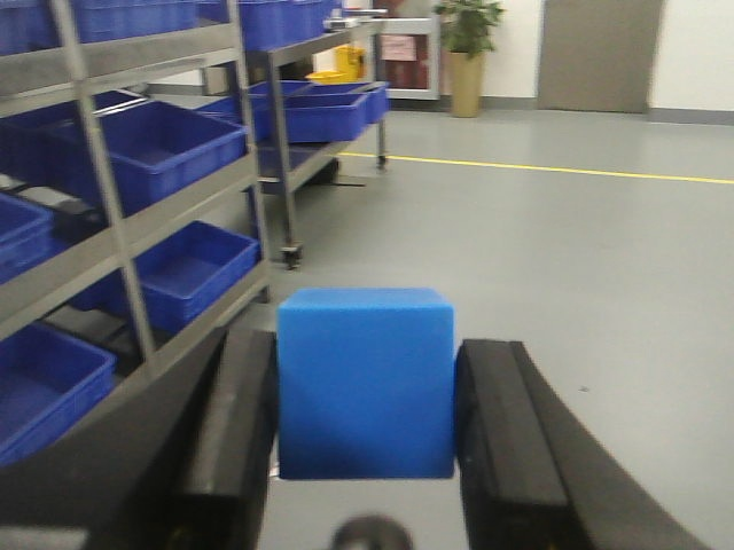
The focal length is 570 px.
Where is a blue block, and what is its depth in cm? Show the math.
Location: (365, 354)
Edge pixels: (365, 289), (365, 478)
Size in the image = 478 - 289 = 189 px
True size ≈ 3.7 cm
Depth = focal length * true size / size in the image = 570 * 3.7 / 189 = 11.2 cm
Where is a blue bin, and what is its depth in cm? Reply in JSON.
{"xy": [54, 375], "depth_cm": 151.1}
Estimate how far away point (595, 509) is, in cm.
6.7
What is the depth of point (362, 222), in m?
2.81
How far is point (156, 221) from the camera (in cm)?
155.4
